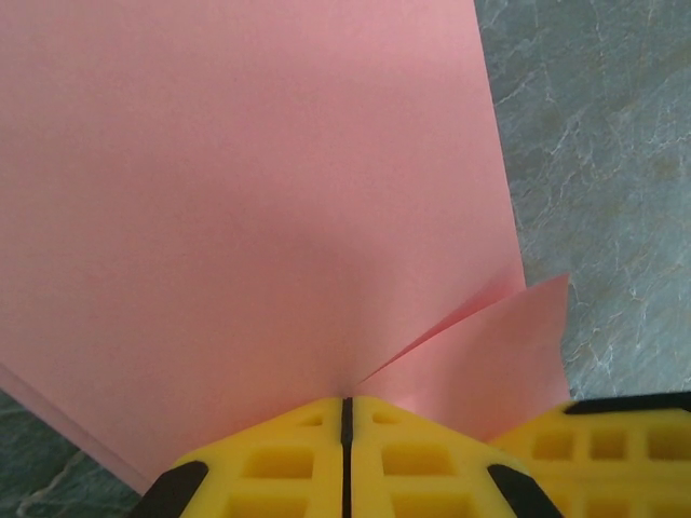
<question>How far apart, point to point, are the surface at (663, 247) and the paper at (248, 194)? Use cm. Number only.</question>
<answer>17.0</answer>
<question>Depth comparison between the paper at (248, 194) and the surface at (477, 188): which is farther?</question>
<answer>surface at (477, 188)</answer>
<question>How far off is the surface at (178, 439) from whoever took this picture? Use cm. Number only.</question>
<answer>7.4</answer>
<question>Which is closest to the camera between the surface at (154, 253) and the surface at (388, 275)?</question>
<answer>surface at (154, 253)</answer>
<question>Relative to the surface at (669, 114), how far back does the surface at (663, 247) sit? Use cm. Number only.</question>
<answer>2.5</answer>
<question>Find the distance between the surface at (363, 40) and the camera. Use cm. Number only.</question>
<answer>7.3</answer>
